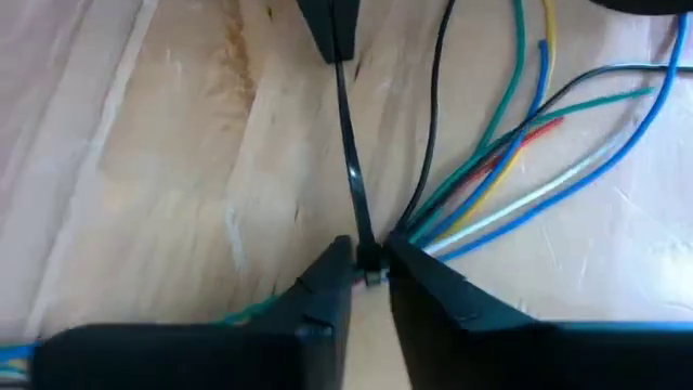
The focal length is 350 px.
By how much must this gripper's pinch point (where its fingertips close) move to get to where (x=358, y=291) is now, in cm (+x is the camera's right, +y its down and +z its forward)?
(-0.6, 1.3, 0.6)

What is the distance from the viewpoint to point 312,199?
116 mm

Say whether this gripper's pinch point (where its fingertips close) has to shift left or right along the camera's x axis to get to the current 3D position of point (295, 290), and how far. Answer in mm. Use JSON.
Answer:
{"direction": "left", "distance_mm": 21}

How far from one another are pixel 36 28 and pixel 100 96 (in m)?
0.035

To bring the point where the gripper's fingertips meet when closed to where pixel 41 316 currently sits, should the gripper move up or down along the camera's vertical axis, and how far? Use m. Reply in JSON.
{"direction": "down", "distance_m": 0.020}

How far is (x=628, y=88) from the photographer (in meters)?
0.126

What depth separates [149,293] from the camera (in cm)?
11.1

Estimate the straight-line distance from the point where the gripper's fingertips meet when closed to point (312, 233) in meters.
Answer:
0.023

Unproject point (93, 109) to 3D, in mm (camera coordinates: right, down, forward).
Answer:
(-87, -30, 121)

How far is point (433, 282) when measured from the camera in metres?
0.074

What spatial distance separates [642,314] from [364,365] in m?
0.094

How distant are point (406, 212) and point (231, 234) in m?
0.058

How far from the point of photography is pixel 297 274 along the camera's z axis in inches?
4.46

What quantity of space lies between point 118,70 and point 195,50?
1.09 inches

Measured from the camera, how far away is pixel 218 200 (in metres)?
0.115

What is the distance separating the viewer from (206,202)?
4.54 inches

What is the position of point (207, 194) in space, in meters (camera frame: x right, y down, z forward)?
(-0.045, 0.000, 0.116)

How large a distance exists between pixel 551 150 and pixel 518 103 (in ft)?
0.066

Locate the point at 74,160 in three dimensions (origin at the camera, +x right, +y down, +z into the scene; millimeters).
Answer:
(-92, -12, 118)

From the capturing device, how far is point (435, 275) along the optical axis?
0.253ft

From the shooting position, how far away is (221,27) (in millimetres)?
126
